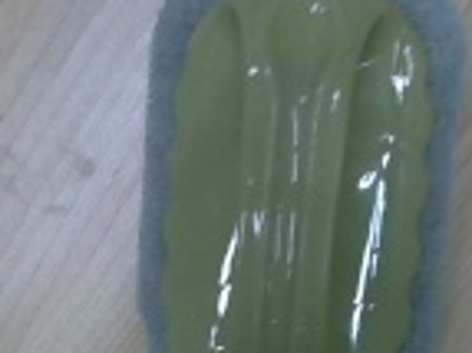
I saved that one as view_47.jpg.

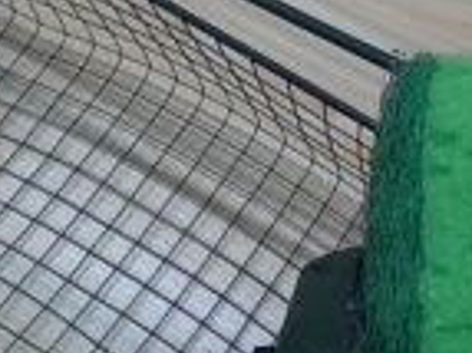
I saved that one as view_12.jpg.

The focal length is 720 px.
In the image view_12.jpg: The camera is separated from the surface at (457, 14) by 32 centimetres.
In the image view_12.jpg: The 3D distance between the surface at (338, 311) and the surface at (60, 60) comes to 26 centimetres.
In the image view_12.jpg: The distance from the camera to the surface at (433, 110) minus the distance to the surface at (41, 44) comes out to -25 centimetres.
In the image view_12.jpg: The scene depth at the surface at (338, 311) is 9 centimetres.
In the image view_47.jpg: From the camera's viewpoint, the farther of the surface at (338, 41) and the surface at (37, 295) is the surface at (37, 295).
